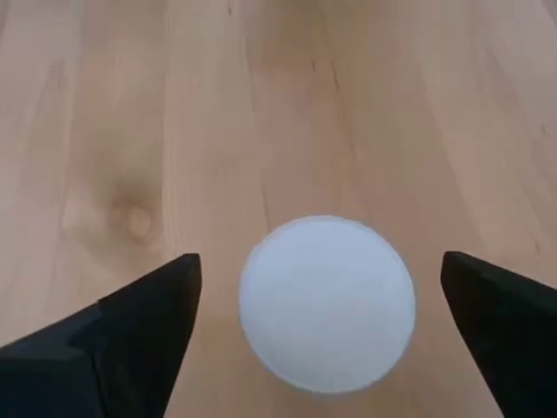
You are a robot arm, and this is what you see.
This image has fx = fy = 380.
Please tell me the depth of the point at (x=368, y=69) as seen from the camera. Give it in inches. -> 8 in
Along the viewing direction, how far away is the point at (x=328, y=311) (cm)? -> 9 cm
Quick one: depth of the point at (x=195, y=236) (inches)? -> 7 in
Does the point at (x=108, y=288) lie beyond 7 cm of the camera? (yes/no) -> yes
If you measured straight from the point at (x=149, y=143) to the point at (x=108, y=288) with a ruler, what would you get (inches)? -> 3 in
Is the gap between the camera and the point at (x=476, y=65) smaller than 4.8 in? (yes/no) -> no
